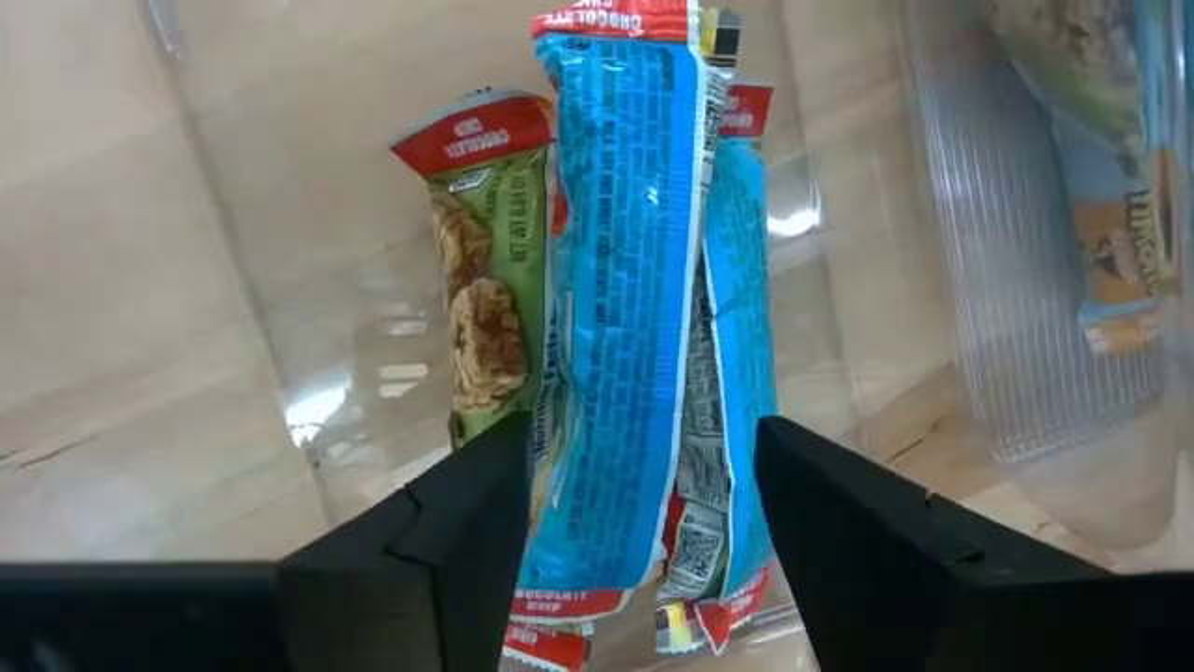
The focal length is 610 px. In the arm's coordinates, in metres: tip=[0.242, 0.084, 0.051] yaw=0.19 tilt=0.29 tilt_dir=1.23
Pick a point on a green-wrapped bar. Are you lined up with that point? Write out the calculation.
Green-wrapped bar: at (480, 280)
Going straight down, the gripper lands at: (647, 434)
Offset right in the picture ≈ -0.032 m
Offset up in the picture ≈ 0.031 m
Picture right, in the arm's axes = (cos(yaw), sin(yaw)) = (cos(0.19), sin(0.19)) = (0.982, 0.189)
Picture up, in the arm's axes = (-sin(yaw), cos(yaw)) = (-0.189, 0.982)
Move = offset right × picture right + offset up × picture up = -0.032 × (0.982, 0.189) + 0.031 × (-0.189, 0.982) = (-0.037, 0.024) m
Target = tip + move = (0.242, 0.084) + (-0.037, 0.024) = (0.205, 0.108) m
Length of the move = √((-0.037)² + 0.024²) = 0.044 m
Lined up (within 0.02 m)? 0.044 ≥ 0.02, so no
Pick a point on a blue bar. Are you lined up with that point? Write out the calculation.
Blue bar: at (625, 318)
Going straight down, the gripper lands at: (647, 434)
Offset right in the picture ≈ -0.004 m
Offset up in the picture ≈ 0.023 m
Picture right, in the arm's axes = (cos(yaw), sin(yaw)) = (cos(0.19), sin(0.19)) = (0.982, 0.189)
Picture up, in the arm's axes = (-sin(yaw), cos(yaw)) = (-0.189, 0.982)
Move = offset right × picture right + offset up × picture up = -0.004 × (0.982, 0.189) + 0.023 × (-0.189, 0.982) = (-0.008, 0.022) m
Target = tip + move = (0.242, 0.084) + (-0.008, 0.022) = (0.234, 0.106) m
Length of the move = √((-0.008)² + 0.022²) = 0.023 m
Lined up (within 0.02 m)? 0.023 ≥ 0.02, so no
